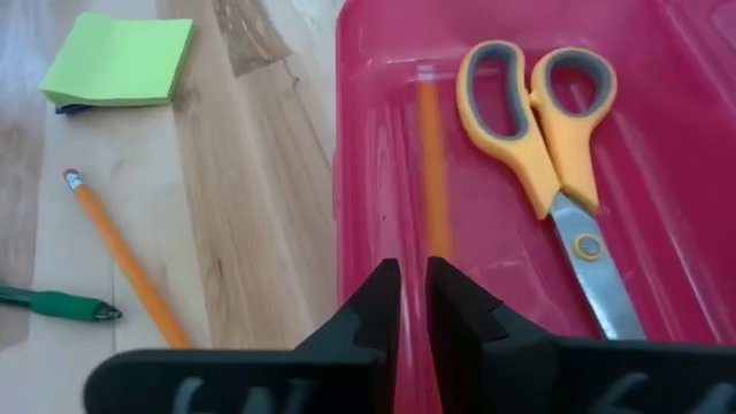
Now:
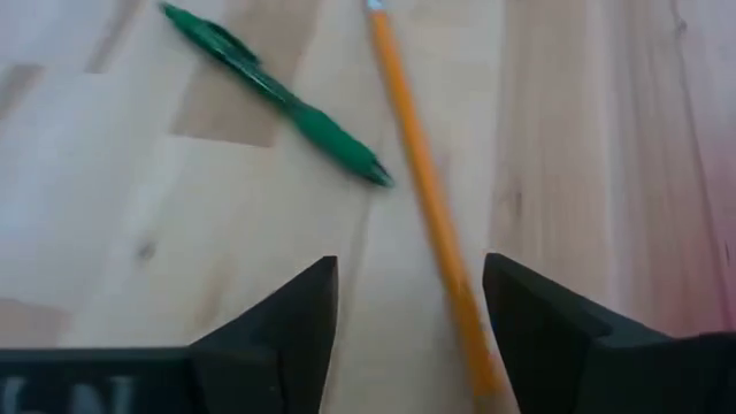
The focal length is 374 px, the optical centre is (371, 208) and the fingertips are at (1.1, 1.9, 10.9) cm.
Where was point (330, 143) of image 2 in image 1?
[63, 311]
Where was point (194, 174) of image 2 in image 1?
out of view
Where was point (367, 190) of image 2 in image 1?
[114, 325]
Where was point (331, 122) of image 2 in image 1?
[59, 296]
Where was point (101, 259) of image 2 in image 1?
out of view
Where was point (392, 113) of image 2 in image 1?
[114, 258]
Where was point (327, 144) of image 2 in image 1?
[61, 313]
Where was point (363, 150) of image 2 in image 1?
[91, 301]
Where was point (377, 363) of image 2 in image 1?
out of view
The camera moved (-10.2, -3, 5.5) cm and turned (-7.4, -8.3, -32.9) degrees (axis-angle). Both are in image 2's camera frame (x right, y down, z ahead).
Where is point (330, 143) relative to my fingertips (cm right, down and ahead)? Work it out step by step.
Match in image 1: (63, 311)
Lens distortion: small
Without the rotation = (63, 311) rotated by (7.4, 8.3, 32.9) degrees = (149, 106)
Shift in x = 149 − 330 = -181 px
Pixels from centre = 149 − 371 = -222 px
Depth = (focal length × move right − pixels from centre × move ahead) ÷ shift = (374 × (-10.2) − (-222) × 5.5) ÷ (-181) = (-3814.8 − (-1221)) ÷ (-181) = -2593.8 ÷ (-181) = 14.3 cm
Right of the camera = (x − centre x) × depth ÷ focal length = (330 − 371) × 14.3 ÷ 374 = -1.6 cm
Down from the camera = (y − centre y) × depth ÷ focal length = (143 − 208) × 14.3 ÷ 374 = -2.5 cm
From the fingertips = (right, down, depth) − fingertips = (-1.6, -2.5, 14.3) − (1.1, 1.9, 10.9) = (-2.7, -4.4, 3.4) cm
Between the fingers? no
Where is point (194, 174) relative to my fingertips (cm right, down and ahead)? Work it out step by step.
Match in image 1: out of view, so can't triangulate
Depth by eye ≈ 14.7 cm
Right of the camera = (x − centre x) × depth ÷ focal length = (194 − 371) × 14.7 ÷ 374 = -7.0 cm
Down from the camera = (y − centre y) × depth ÷ focal length = (174 − 208) × 14.7 ÷ 374 = -1.3 cm
From the fingertips = (right, down, depth) − fingertips = (-7.0, -1.3, 14.7) − (1.1, 1.9, 10.9) = (-8.1, -3.2, 3.8) cm
Between the fingers? no
